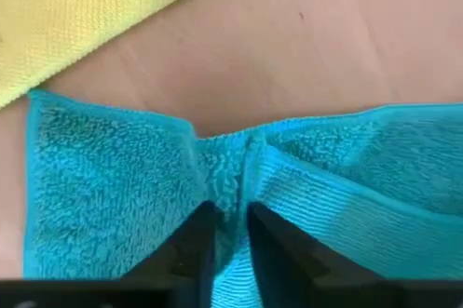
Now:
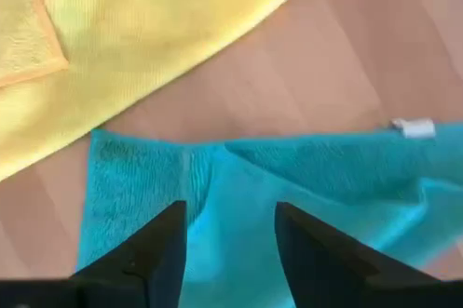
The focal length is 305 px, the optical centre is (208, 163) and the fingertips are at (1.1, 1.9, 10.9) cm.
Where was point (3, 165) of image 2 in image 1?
out of view
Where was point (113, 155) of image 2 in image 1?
[69, 136]
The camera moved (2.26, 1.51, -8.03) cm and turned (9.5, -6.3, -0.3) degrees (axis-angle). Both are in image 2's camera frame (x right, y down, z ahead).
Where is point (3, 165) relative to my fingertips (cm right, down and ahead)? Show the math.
Same point in image 1: out of view, so can't triangulate
Depth ≈ 21.4 cm
Right of the camera ≈ -14.6 cm
Down from the camera ≈ 0.1 cm
Offset = (right, down, depth) − fingertips = (-14.6, 0.1, 21.4) − (1.1, 1.9, 10.9) = (-15.7, -1.8, 10.5) cm
Would the fingertips close on that exact spot? no
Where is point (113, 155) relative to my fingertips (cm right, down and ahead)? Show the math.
Same point in image 1: (69, 136)
Lens distortion: small
Without the rotation = (69, 136) rotated by (-9.5, 6.3, 0.3) degrees = (108, 186)
Disparity in y = 186 − 155 = 31 px
Pixels from centre = 186 − 163 = 23 px
Depth = (focal length × move down − pixels from centre × move ahead) ÷ disparity = (305 × 1.51 − 23 × (-8.03)) ÷ 31 = (460.55 − (-184.69)) ÷ 31 = 645.24 ÷ 31 = 20.8 cm
Right of the camera = (x − centre x) × depth ÷ focal length = (113 − 208) × 20.8 ÷ 305 = -6.5 cm
Down from the camera = (y − centre y) × depth ÷ focal length = (155 − 163) × 20.8 ÷ 305 = -0.5 cm
Offset = (right, down, depth) − fingertips = (-6.5, -0.5, 20.8) − (1.1, 1.9, 10.9) = (-7.6, -2.4, 9.9) cm
Would the fingertips close on that exact spot? no
